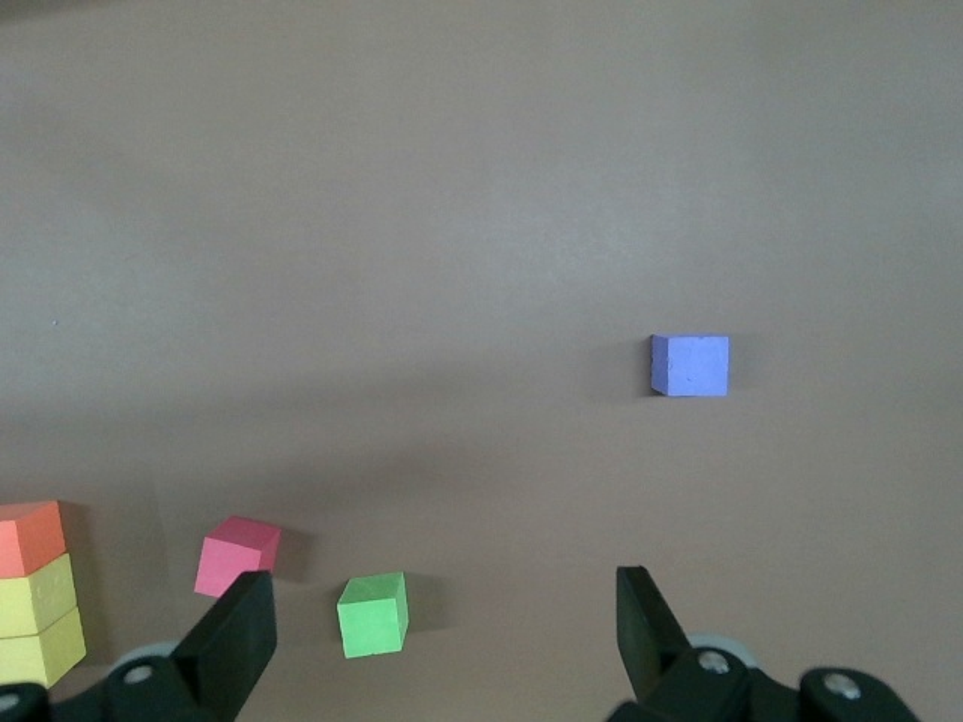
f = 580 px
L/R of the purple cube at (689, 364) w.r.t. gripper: right
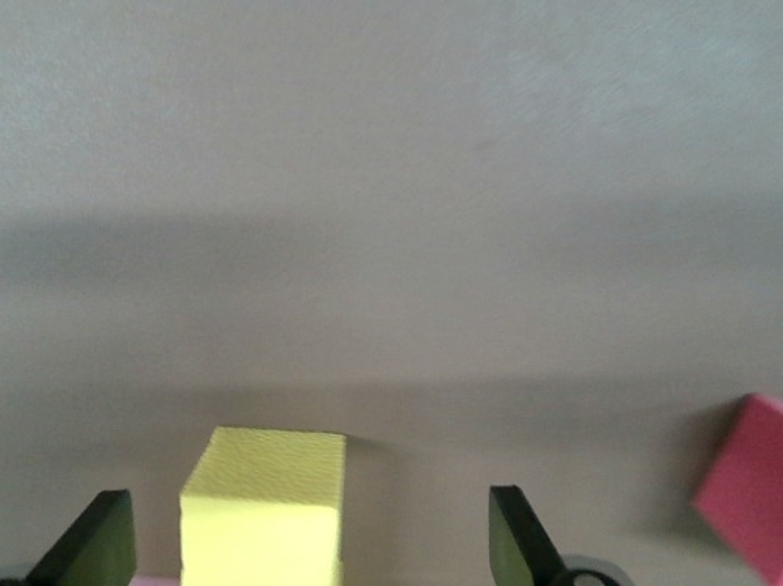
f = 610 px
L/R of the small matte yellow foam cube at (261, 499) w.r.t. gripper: left
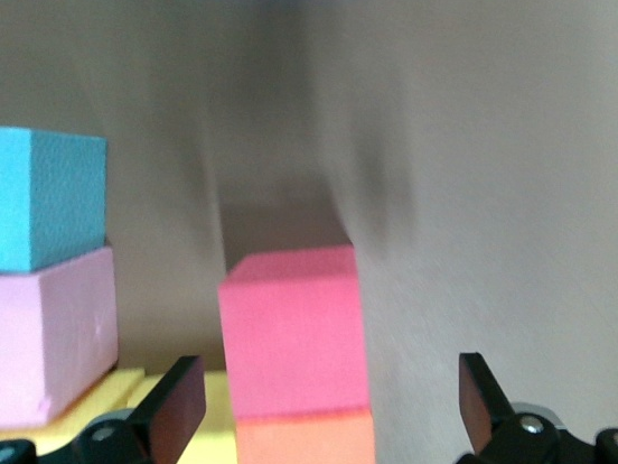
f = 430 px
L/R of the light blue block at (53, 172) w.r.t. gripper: left
